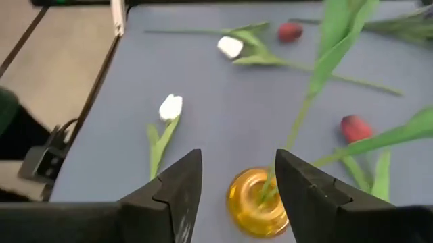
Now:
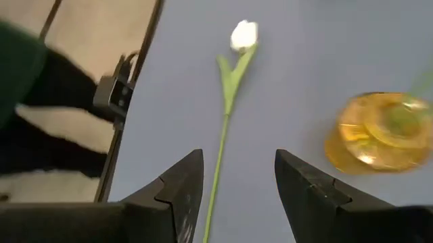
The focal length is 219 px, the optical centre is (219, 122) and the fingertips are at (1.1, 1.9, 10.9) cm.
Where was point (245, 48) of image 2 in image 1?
[171, 119]
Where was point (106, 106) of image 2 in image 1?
[30, 179]
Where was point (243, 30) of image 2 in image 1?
[169, 104]
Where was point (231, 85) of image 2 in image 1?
[157, 152]
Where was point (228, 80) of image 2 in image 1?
[154, 148]
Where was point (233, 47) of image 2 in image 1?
[160, 119]
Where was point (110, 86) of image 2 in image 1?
[38, 158]
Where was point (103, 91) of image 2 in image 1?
[29, 163]
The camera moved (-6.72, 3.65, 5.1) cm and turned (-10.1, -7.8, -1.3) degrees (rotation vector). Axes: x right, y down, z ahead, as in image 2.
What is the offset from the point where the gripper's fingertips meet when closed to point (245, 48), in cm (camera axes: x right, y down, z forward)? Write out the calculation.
Match in image 1: (171, 119)
Lens distortion: small
With the camera's turn undone = (171, 119) rotated by (10.1, 7.8, 1.3) degrees = (202, 80)
Shift in x = 202 - 245 = -43 px
Pixels from centre = 202 - 219 = -17 px
Depth = (focal length * move right - pixels from centre * move ahead) / shift = (219 * (-6.72) - (-17) * 5.1) / (-43) = (-1471.68 - (-86.7)) / (-43) = -1384.98 / (-43) = 32.2 cm
Right of the camera = (x - centre x) * depth / focal length = (245 - 219) * 32.2 / 219 = 3.8 cm
Down from the camera = (y - centre y) * depth / focal length = (48 - 122) * 32.2 / 219 = -10.9 cm
Offset = (right, down, depth) - fingertips = (3.8, -10.9, 32.2) - (1.1, 1.9, 10.9) = (2.7, -12.8, 21.3) cm
Would closing now pinch that exact spot? no
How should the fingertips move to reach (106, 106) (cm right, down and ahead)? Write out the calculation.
Match in image 1: (30, 179)
Lens distortion: small
With the camera's turn undone = (30, 179) rotated by (10.1, 7.8, 1.3) degrees = (80, 132)
Shift in x = 80 - 106 = -26 px
Pixels from centre = 80 - 219 = -139 px
Depth = (focal length * move right - pixels from centre * move ahead) / shift = (219 * (-6.72) - (-139) * 5.1) / (-26) = (-1471.68 - (-708.9)) / (-26) = -762.78 / (-26) = 29.3 cm
Right of the camera = (x - centre x) * depth / focal length = (106 - 219) * 29.3 / 219 = -15.1 cm
Down from the camera = (y - centre y) * depth / focal length = (106 - 122) * 29.3 / 219 = -2.1 cm
Offset = (right, down, depth) - fingertips = (-15.1, -2.1, 29.3) - (1.1, 1.9, 10.9) = (-16.2, -4.0, 18.4) cm
Would closing now pinch that exact spot? no
